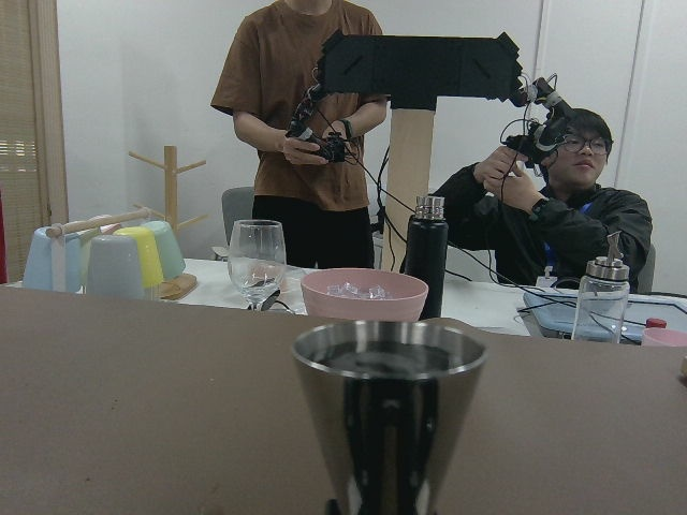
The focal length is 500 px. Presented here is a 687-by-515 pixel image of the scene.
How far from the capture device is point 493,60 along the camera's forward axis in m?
1.05

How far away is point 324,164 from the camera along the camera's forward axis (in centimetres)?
150.2

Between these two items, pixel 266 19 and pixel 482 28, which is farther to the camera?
pixel 482 28

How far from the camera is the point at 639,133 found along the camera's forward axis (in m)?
2.29

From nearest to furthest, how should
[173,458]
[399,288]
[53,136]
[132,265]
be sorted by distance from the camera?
[173,458], [132,265], [399,288], [53,136]

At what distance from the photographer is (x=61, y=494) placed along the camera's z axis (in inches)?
10.31

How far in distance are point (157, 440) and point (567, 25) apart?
2.53 metres

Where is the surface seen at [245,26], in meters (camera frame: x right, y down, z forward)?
(-0.289, -0.687, 1.462)

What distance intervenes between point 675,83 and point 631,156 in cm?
36.1

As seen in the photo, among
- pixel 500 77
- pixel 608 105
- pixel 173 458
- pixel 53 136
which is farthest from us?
pixel 608 105

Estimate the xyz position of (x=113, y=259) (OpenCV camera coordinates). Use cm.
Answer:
(-31.0, -0.2, 67.1)

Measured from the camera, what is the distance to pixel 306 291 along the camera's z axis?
72.4 centimetres

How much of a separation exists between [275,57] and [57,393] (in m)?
1.30

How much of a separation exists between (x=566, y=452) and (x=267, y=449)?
194 mm

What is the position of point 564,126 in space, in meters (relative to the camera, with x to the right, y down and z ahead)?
(0.479, -0.293, 1.088)

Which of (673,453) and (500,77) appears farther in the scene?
(500,77)

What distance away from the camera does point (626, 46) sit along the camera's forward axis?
2.24 meters

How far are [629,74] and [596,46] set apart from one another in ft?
0.65

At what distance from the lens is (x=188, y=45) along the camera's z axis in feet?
8.01

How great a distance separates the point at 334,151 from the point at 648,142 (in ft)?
5.62

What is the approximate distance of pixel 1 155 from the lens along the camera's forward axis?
5.257ft

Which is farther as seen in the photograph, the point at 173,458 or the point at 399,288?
the point at 399,288

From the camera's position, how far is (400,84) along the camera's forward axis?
1.09 m
